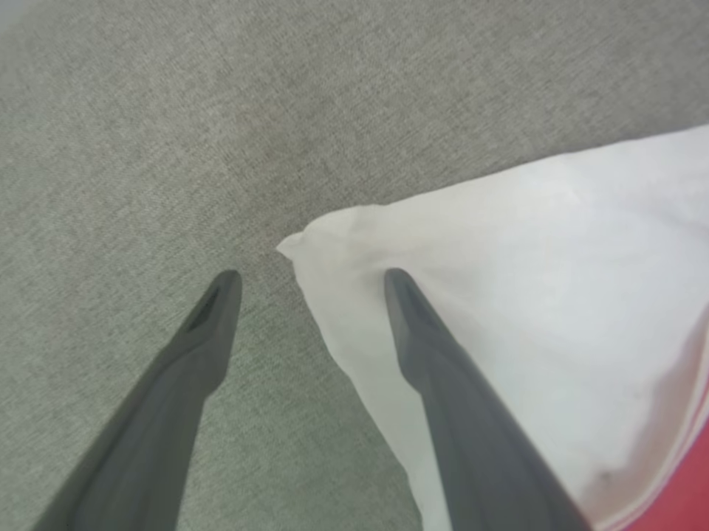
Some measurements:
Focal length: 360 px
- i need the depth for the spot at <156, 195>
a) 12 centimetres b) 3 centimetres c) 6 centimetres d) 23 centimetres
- a
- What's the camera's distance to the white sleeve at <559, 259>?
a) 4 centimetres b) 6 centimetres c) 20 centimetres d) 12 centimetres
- d
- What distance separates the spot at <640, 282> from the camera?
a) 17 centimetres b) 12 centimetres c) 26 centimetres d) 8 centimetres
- b
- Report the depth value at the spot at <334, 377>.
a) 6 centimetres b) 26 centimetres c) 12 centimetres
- c
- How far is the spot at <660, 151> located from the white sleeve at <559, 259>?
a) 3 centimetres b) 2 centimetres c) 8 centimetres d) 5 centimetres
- d
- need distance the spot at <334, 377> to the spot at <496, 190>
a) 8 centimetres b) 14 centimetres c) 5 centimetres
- a
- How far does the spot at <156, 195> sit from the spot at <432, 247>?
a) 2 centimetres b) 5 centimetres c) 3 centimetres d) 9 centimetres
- d
